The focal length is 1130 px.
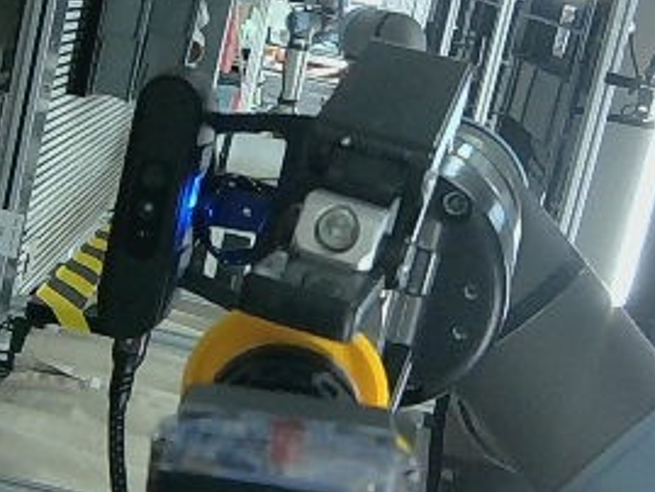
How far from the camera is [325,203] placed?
0.26 meters

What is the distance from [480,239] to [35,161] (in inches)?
67.38

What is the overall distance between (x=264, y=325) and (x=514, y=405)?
185mm

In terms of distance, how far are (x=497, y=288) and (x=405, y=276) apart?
0.04 m

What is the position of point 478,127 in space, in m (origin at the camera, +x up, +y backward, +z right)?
(0.048, -0.458, 0.061)

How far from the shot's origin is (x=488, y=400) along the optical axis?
1.517 ft

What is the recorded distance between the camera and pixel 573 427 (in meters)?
0.45

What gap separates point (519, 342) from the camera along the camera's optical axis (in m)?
0.45

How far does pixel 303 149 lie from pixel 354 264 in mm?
55

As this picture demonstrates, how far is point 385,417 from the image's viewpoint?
274mm

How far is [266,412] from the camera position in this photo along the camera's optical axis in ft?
0.88

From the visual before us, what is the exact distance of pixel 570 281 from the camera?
0.46 meters

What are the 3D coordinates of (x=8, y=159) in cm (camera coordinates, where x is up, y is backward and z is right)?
(14.7, -190.6, -54.7)

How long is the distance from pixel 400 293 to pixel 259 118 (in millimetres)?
67

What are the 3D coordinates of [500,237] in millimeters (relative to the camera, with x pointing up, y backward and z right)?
(3, -337, 51)

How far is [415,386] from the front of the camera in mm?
346

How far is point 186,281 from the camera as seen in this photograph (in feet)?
1.24
